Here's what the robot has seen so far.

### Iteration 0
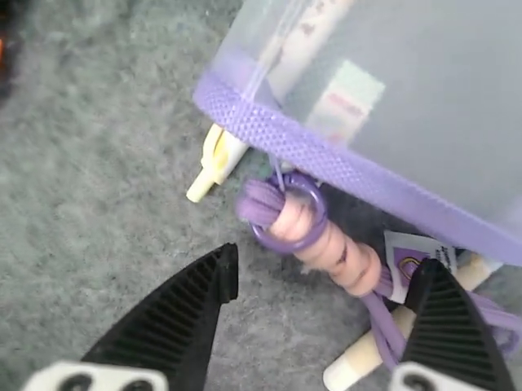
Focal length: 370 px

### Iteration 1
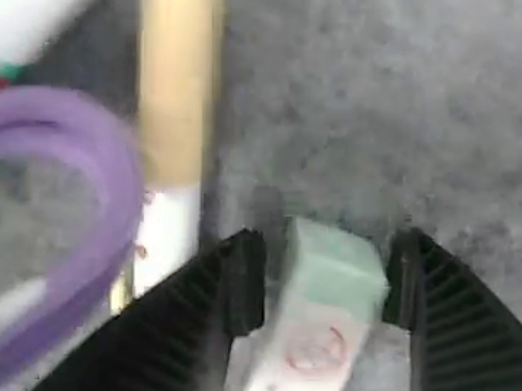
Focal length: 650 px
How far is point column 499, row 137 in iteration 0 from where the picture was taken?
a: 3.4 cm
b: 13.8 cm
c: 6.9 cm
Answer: b
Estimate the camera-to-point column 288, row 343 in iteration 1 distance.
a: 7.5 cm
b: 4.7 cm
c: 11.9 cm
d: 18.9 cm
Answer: c
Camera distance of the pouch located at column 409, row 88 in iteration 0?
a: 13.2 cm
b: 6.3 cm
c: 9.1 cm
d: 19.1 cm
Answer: a
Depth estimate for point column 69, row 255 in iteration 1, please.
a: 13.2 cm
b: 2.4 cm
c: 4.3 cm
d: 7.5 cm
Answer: a
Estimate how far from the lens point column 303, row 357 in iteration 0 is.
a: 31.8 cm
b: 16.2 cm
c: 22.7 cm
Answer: b
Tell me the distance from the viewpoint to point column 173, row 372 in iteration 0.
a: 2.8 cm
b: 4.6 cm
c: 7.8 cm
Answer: c
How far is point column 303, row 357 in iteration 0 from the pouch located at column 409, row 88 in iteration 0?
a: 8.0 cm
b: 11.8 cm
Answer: b
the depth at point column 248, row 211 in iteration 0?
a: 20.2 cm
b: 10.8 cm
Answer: b
